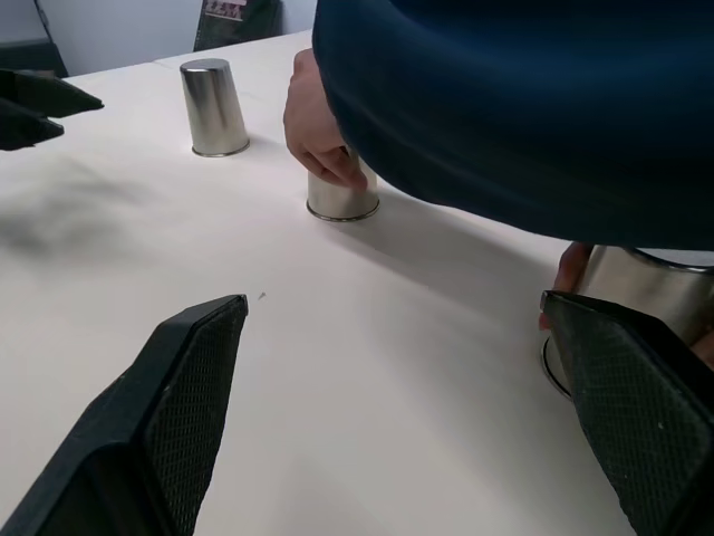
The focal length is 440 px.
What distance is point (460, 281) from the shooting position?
27.2cm

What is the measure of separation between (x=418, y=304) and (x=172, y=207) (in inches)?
8.42

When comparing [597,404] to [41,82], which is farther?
[41,82]

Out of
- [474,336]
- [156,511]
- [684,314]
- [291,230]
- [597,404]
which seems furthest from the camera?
[291,230]

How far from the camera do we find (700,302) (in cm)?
16.2

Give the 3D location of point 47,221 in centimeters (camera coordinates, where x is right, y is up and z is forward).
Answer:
(-23.1, 3.5, 33.2)

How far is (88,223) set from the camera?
328 millimetres

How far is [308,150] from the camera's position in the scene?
0.278 metres

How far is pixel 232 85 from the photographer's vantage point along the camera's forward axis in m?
0.414

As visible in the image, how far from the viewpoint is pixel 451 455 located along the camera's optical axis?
18.3 cm

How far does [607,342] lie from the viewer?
7.8cm

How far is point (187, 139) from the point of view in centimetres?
45.8

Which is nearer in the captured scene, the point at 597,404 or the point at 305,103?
the point at 597,404

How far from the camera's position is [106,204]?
13.86 inches

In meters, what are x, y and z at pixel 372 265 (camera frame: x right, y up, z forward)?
(0.013, 0.002, 0.286)

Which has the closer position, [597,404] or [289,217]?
[597,404]

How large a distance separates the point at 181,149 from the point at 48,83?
0.454ft

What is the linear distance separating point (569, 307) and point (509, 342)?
0.485ft

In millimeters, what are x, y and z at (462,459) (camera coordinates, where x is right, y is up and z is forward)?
(46, -79, 181)

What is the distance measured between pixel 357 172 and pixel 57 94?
0.737ft

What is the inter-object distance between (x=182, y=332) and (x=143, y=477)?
24 mm

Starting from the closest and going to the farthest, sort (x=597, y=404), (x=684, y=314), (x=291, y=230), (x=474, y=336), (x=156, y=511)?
(x=156, y=511) < (x=597, y=404) < (x=684, y=314) < (x=474, y=336) < (x=291, y=230)
